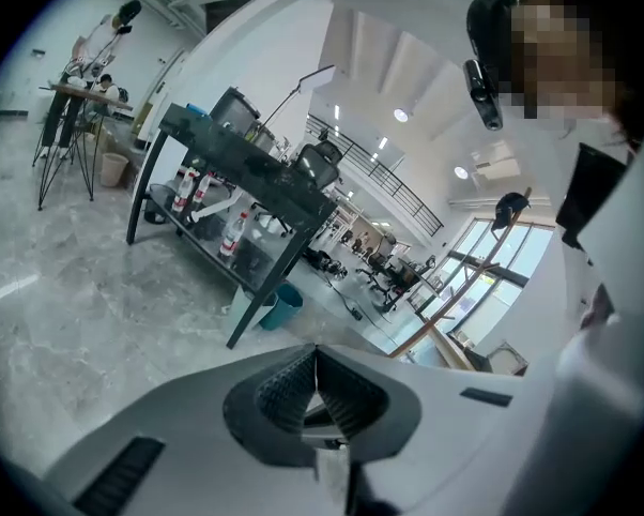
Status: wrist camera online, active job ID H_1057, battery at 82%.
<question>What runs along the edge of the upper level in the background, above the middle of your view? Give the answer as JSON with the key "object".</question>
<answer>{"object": "railing"}</answer>
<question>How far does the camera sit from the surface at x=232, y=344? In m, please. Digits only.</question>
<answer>0.70</answer>
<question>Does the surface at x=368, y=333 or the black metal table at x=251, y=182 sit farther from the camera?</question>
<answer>surface at x=368, y=333</answer>
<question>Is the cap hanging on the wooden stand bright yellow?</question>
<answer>No, the cap hanging on the wooden stand is dark, not bright yellow.</answer>
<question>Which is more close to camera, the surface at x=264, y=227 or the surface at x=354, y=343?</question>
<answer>surface at x=354, y=343</answer>
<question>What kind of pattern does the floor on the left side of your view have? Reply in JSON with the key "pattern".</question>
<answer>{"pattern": "marbled"}</answer>
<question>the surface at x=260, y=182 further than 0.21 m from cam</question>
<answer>yes</answer>
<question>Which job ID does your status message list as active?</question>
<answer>Job ID H_1057</answer>
